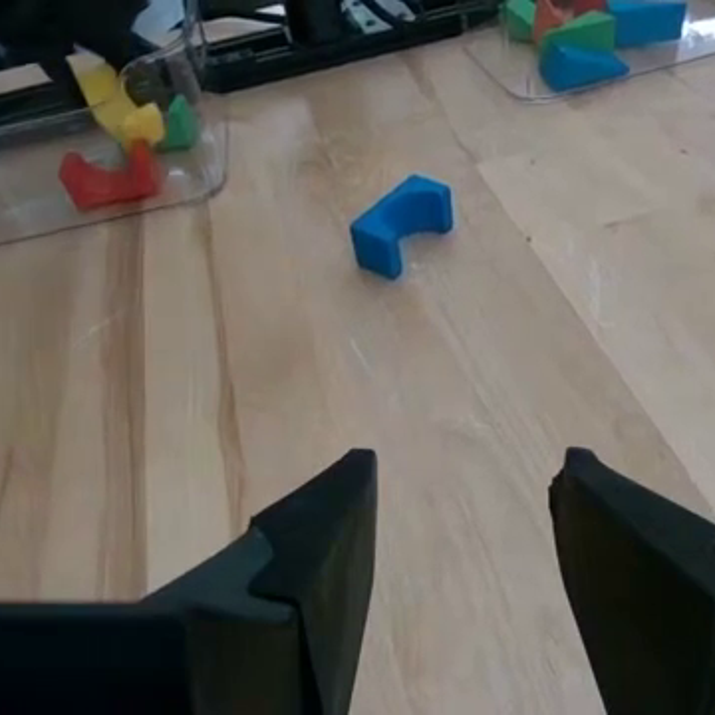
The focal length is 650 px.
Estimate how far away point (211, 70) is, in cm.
56.3
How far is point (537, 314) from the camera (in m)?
0.35
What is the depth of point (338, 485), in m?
0.09
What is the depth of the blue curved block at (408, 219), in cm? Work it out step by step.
Actual size ≈ 7.0 cm
Edges: (359, 263), (446, 186)
Apparent size = √((446 - 359)² + (263 - 186)²) = 116 px
Depth = focal length · actual size / apparent size = 650 · 7.0 / 116 = 39.2 cm
